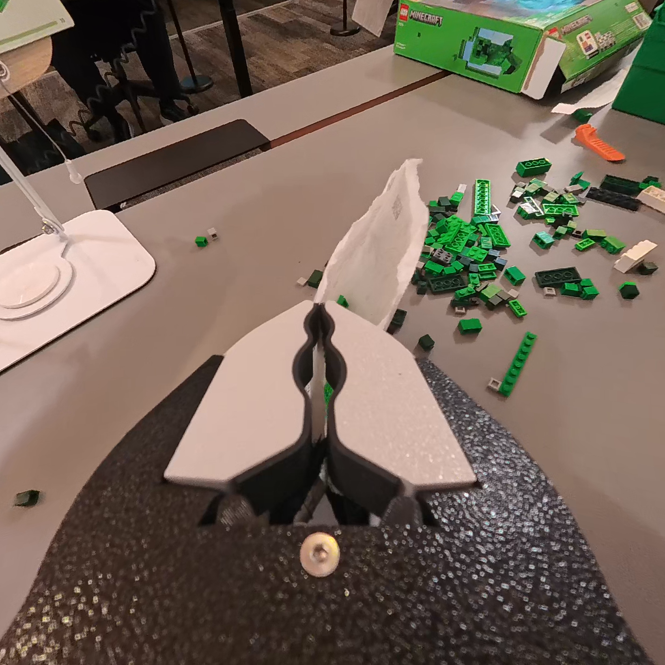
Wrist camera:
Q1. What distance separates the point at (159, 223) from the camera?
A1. 382 millimeters

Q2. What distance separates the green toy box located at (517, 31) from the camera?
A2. 459 millimeters

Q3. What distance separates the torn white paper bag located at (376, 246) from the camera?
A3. 159 millimeters

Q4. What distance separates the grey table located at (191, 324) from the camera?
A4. 302 millimeters

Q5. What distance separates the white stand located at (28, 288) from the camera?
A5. 319 millimeters

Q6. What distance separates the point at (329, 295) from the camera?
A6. 144 millimeters

